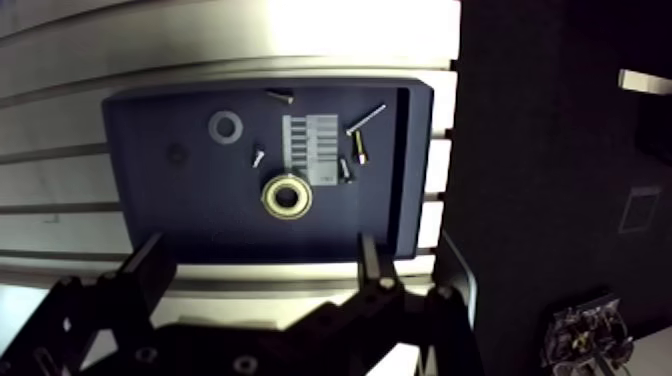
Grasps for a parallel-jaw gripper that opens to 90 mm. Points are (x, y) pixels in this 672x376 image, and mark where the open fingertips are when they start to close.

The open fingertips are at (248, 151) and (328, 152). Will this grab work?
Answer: No

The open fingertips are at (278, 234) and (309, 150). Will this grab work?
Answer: Yes

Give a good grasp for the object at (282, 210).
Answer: [[248, 189], [326, 197]]

